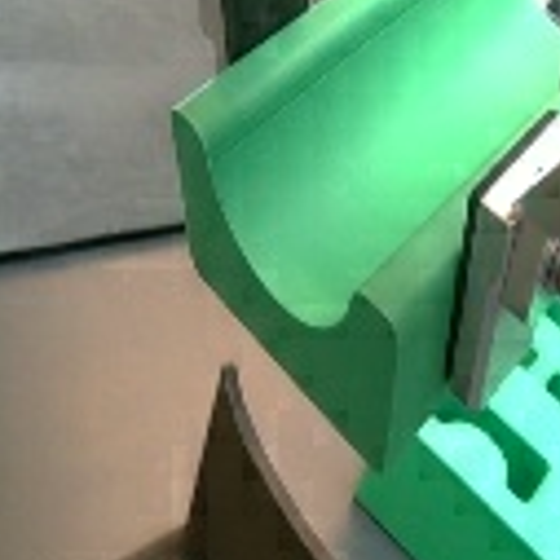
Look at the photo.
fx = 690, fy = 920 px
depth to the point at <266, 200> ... 14.6 centimeters.
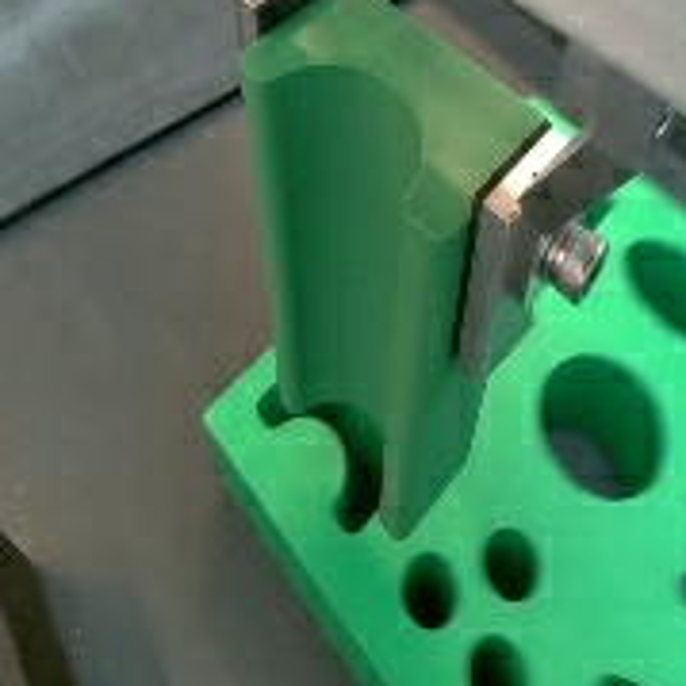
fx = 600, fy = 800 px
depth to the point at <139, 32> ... 39.1 centimeters.
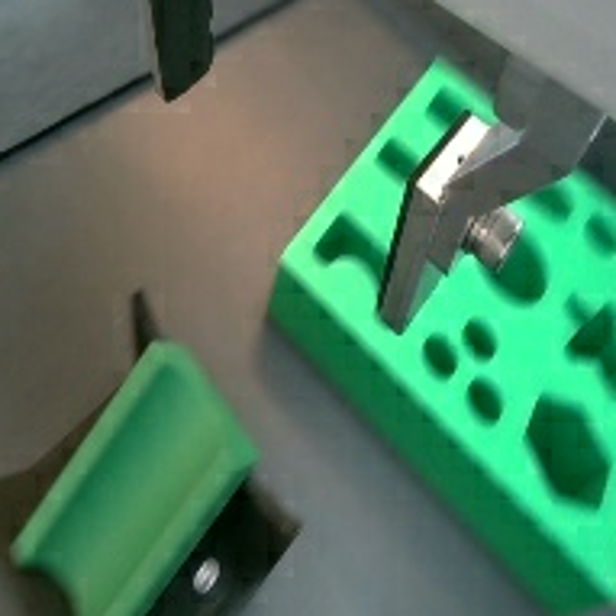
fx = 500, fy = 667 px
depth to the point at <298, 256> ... 32.0 centimeters.
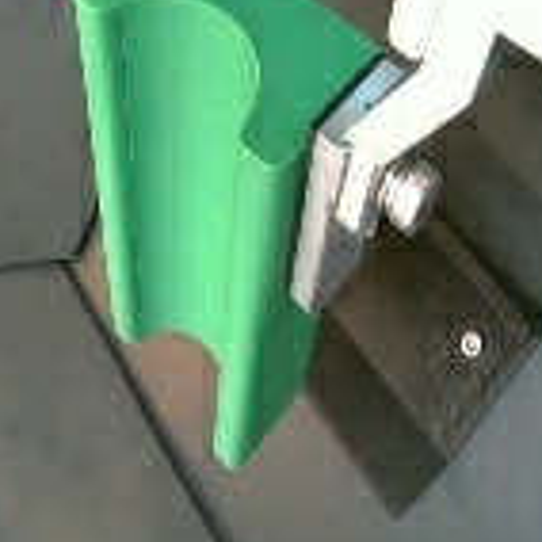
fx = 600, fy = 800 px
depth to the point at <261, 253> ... 12.4 centimeters.
